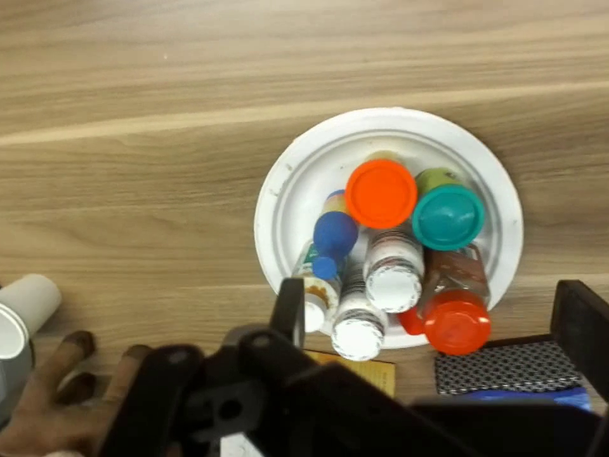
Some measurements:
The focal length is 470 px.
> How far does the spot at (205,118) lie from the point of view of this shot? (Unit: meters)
0.385 meters
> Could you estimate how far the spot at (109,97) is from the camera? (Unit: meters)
0.395 meters
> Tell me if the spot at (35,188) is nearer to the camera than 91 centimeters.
Yes
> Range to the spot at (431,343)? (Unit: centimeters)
30.9 centimeters
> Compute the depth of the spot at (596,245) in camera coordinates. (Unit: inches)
14.3 inches
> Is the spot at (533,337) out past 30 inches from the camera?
No
